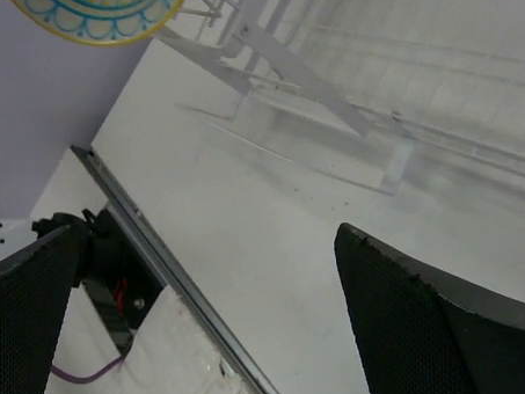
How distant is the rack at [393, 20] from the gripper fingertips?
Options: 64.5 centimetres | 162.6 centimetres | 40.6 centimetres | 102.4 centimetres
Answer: 40.6 centimetres
